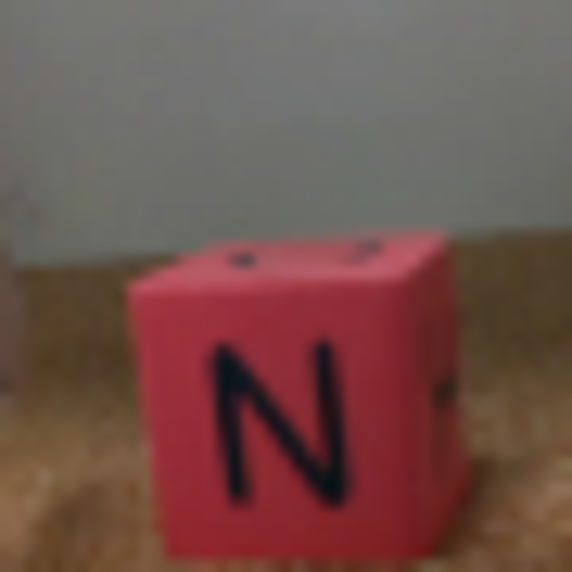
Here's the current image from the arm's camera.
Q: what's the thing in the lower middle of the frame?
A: a red block with a black N
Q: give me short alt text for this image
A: Blurry close-up of a red letter block
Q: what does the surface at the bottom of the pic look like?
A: brown, mottled, blurry surface
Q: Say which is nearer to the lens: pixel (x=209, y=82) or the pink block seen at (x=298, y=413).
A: pink block seen at (x=298, y=413)
